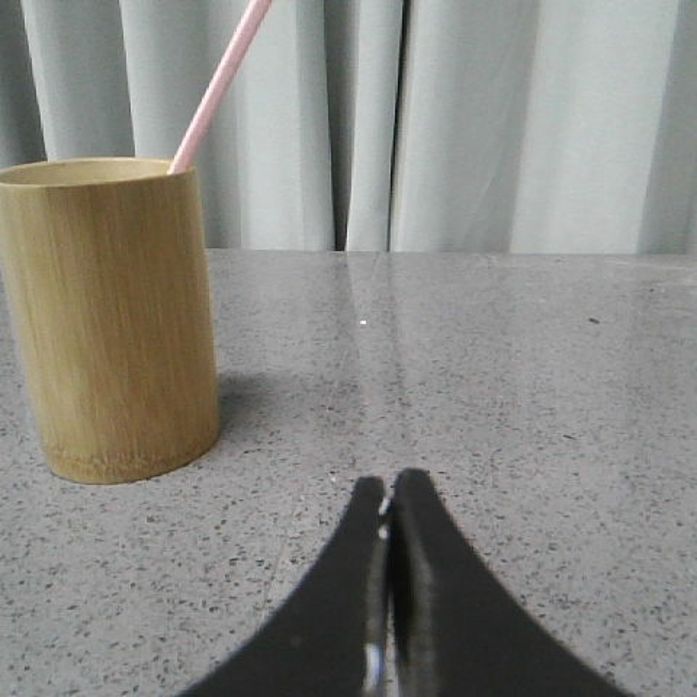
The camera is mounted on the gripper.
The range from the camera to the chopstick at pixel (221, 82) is 30.4 cm.
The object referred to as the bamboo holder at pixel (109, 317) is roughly 14.7 cm long.
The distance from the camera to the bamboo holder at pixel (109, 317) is 28.2 cm.
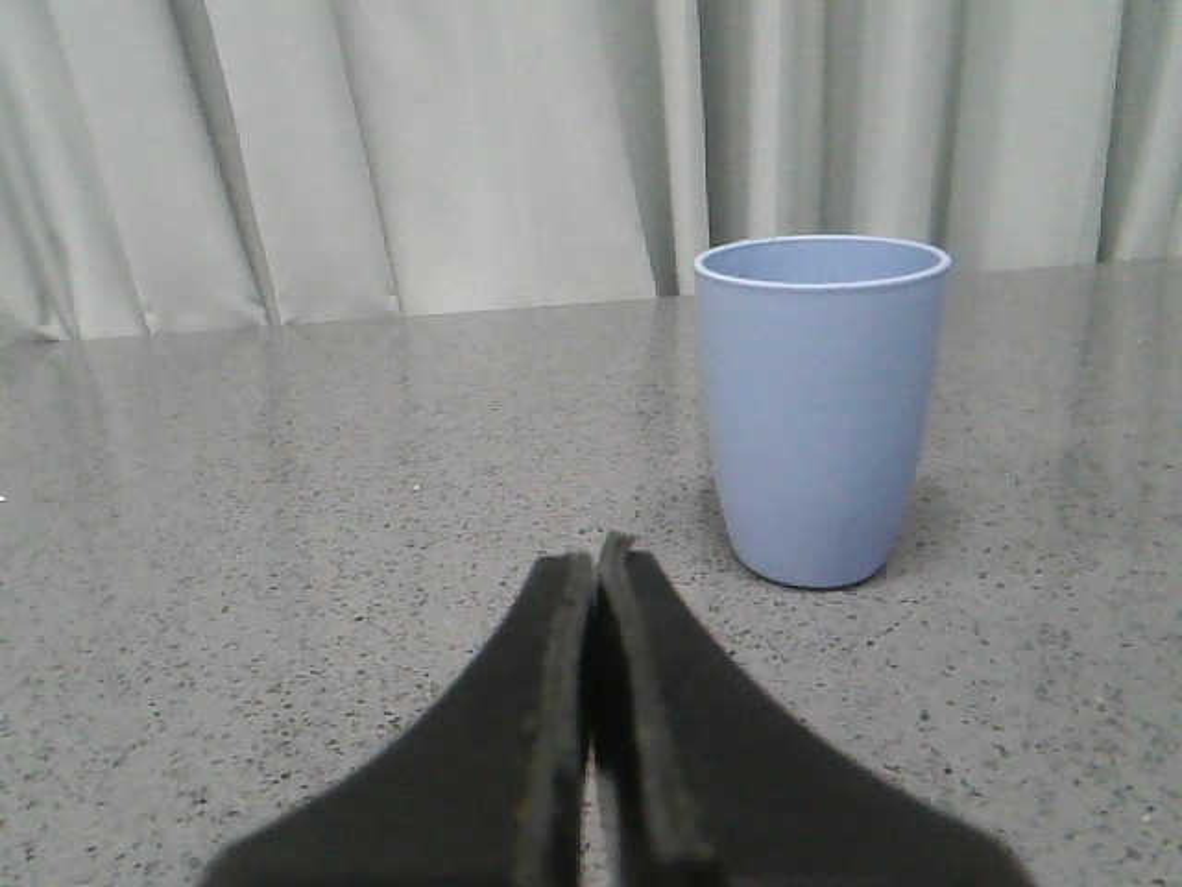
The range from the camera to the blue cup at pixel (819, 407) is 26.6 cm.
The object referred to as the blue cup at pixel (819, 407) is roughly 12.2 cm long.
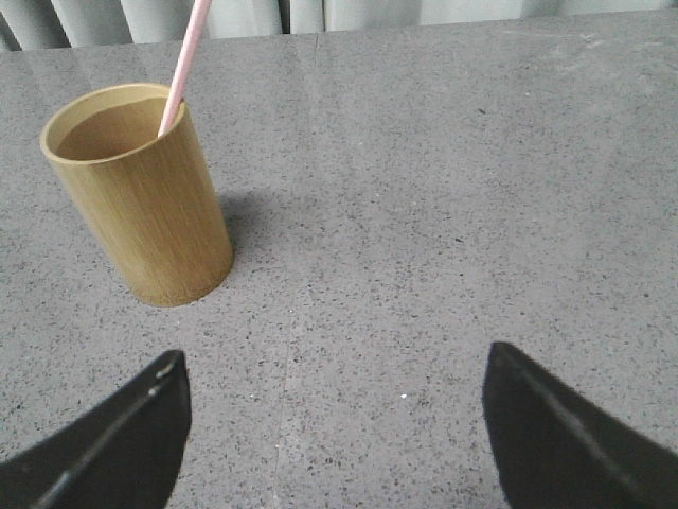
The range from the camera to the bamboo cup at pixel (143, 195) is 29.0 cm.
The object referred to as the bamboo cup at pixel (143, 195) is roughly 14.4 cm long.
